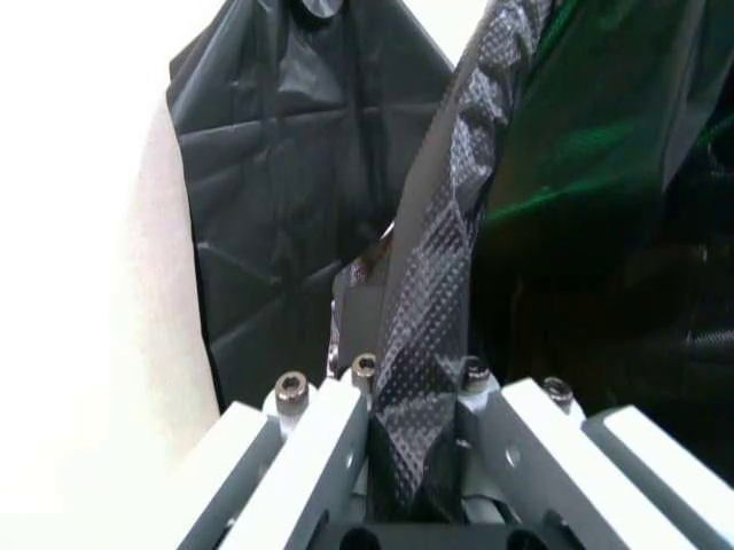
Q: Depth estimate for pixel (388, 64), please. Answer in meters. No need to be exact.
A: 0.37 m
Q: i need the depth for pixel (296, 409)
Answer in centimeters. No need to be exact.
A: 9 cm
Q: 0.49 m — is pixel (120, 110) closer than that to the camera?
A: yes
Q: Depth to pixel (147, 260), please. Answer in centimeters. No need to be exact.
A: 31 cm
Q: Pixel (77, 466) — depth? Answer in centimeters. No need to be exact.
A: 30 cm
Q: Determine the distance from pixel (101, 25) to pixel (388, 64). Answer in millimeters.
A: 240 mm
